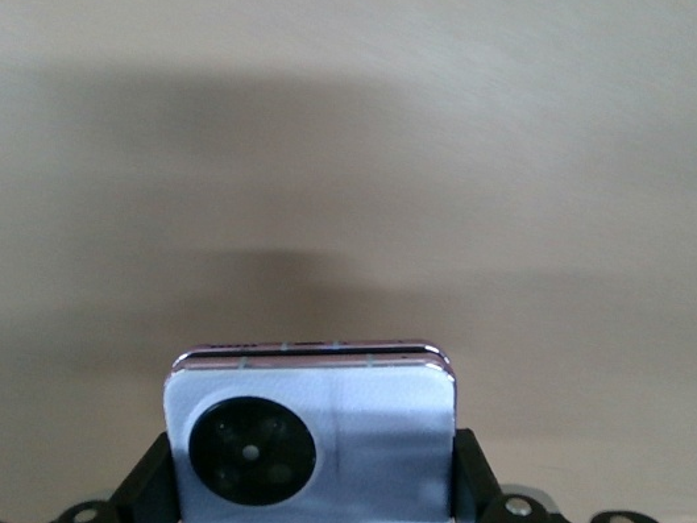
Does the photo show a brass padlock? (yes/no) No
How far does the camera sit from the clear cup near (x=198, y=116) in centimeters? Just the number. Can't see any clear cup
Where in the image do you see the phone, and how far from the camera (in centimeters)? (x=312, y=463), 13.0 cm
